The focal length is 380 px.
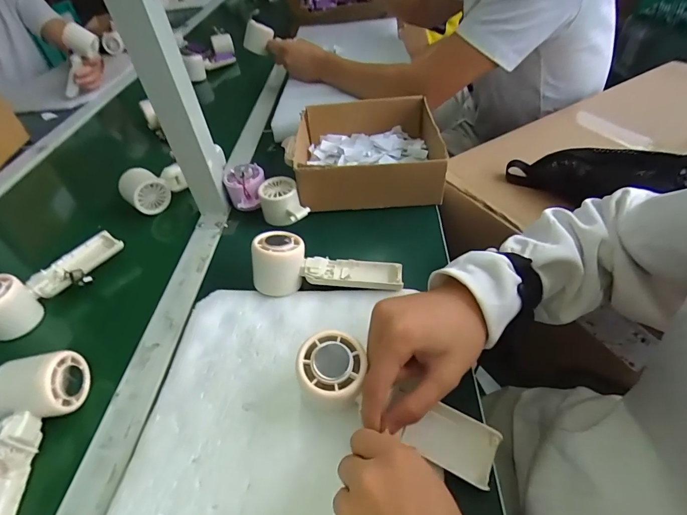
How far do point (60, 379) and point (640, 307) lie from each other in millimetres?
536

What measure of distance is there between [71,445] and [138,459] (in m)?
0.10

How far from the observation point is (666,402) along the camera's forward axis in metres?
0.31

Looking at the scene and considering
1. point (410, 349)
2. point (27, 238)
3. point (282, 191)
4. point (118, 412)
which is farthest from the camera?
point (27, 238)

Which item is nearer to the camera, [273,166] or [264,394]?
[264,394]

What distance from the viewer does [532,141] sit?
25.77 inches

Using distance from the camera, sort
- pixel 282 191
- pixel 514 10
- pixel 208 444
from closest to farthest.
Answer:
pixel 208 444
pixel 282 191
pixel 514 10

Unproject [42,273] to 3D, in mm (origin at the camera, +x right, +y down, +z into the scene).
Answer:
(-362, 20, 459)

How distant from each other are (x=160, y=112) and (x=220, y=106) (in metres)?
0.71

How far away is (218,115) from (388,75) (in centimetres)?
62.3

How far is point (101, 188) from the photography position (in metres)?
1.01

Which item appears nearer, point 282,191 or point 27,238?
point 282,191

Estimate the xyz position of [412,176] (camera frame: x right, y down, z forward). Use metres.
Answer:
(0.090, -0.105, 0.491)

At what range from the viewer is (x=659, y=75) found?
2.432 feet

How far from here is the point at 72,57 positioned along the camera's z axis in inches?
33.19

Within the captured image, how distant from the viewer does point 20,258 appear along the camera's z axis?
0.69 meters

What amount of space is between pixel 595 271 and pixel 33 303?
0.59 meters

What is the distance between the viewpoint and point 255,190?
52.5 cm

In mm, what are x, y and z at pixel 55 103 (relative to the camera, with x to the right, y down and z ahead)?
(-665, -355, 878)

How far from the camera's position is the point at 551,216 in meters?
0.39

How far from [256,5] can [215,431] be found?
5.508ft

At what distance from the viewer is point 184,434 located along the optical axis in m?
0.32

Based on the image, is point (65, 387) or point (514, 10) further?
point (514, 10)
